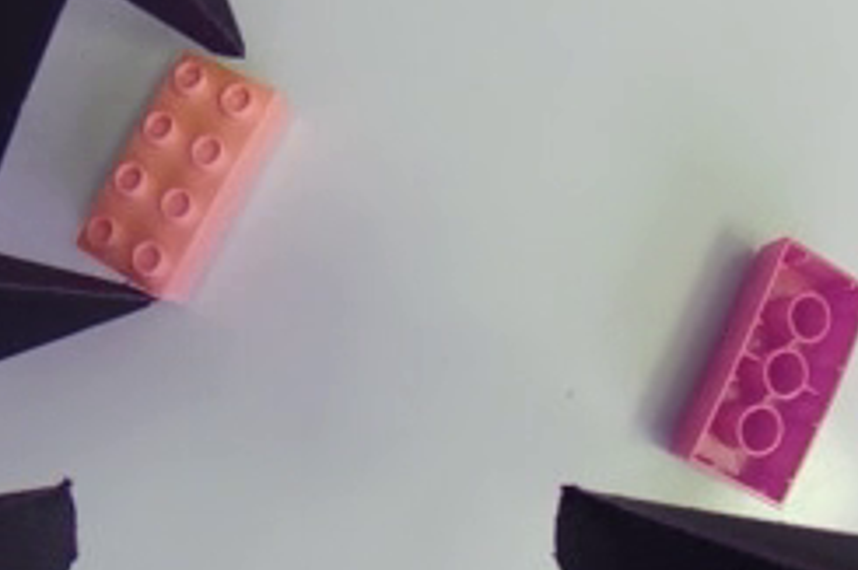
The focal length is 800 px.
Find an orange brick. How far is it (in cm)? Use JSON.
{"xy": [204, 134], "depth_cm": 20.5}
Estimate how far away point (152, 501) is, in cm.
22.3
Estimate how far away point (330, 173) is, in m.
0.22
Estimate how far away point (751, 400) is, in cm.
17.9
